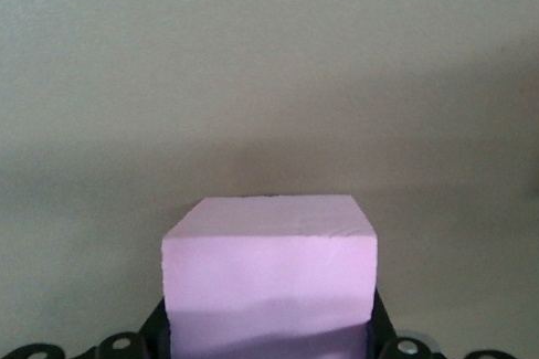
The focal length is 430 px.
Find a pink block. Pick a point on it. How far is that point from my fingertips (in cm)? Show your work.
Where the fingertips would meet: pixel (274, 316), depth ~ 16.4 cm
Pink block: pixel (270, 276), depth ~ 12.5 cm
Forward = object depth - fingertip depth = 12.5 - 16.4 = -3.9 cm
Right of the fingertips ~ 0.1 cm
Down from the fingertips ~ -2.7 cm
Total distance = sqrt(forward**2 + right**2 + down**2) = sqrt((-3.9)**2 + 0.1**2 + (-2.7)**2) = 4.7 cm
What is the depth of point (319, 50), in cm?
16.1
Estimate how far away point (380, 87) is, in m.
0.166
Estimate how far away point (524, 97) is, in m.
0.169
